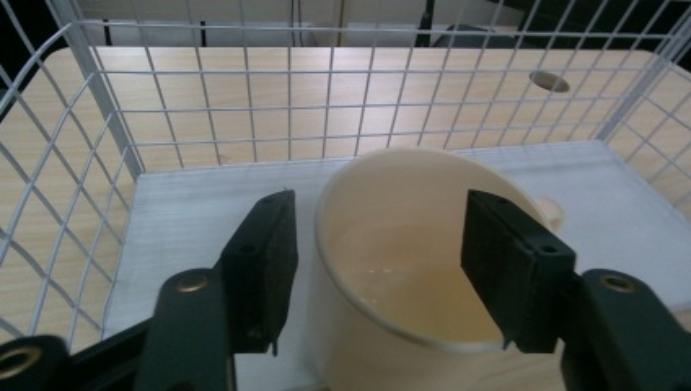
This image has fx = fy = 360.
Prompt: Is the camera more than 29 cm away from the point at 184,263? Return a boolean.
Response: false

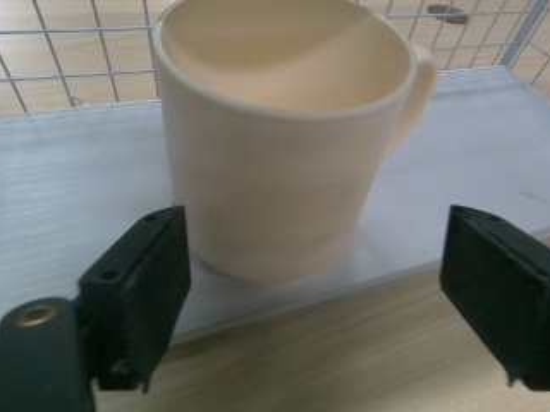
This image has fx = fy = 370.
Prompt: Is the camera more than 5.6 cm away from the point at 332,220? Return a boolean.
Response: true

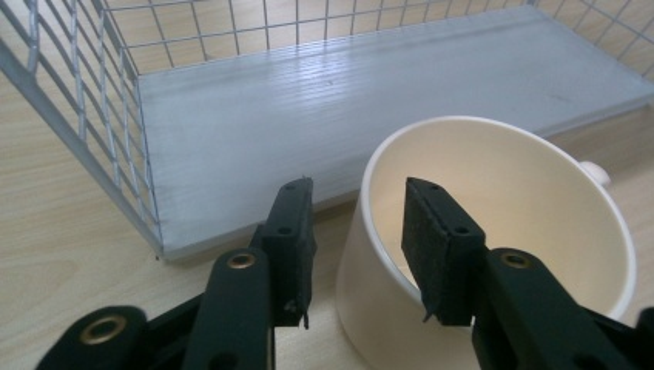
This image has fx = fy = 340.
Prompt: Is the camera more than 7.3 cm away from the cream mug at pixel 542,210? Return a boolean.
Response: true

